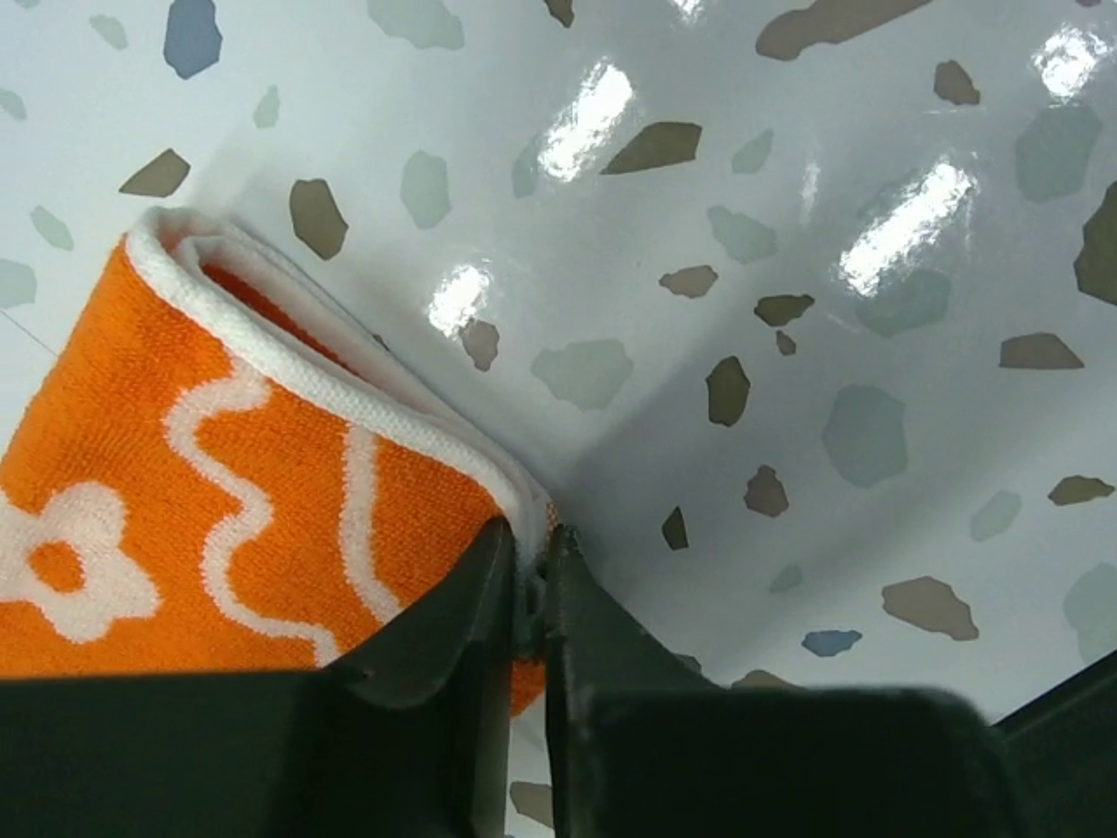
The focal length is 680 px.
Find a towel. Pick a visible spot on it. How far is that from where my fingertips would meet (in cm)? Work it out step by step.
Where the fingertips would meet: at (532, 537), depth: about 14.8 cm
Towel: at (234, 487), depth: about 14.6 cm
Forward = object depth - fingertip depth = 14.6 - 14.8 = -0.2 cm
Right of the fingertips: about -6.4 cm
Down from the fingertips: about -1.1 cm
Distance = sqrt(forward^2 + right^2 + down^2) = sqrt((-0.2)^2 + (-6.4)^2 + (-1.1)^2) = 6.5 cm
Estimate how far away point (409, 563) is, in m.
0.15
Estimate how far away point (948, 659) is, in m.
0.14
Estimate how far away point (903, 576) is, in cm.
13.9
